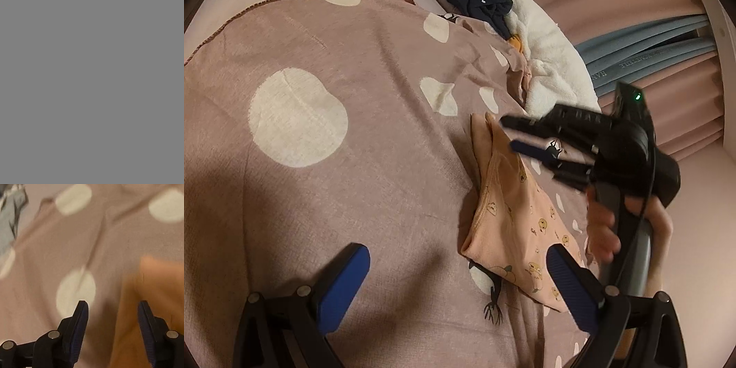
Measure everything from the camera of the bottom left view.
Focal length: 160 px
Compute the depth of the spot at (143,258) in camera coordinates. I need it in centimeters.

18.1

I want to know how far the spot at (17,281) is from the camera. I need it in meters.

0.259

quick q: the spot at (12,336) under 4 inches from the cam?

No

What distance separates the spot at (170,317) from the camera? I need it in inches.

5.7

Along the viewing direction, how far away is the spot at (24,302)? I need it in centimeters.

23.5

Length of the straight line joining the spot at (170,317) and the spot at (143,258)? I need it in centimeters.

7.7

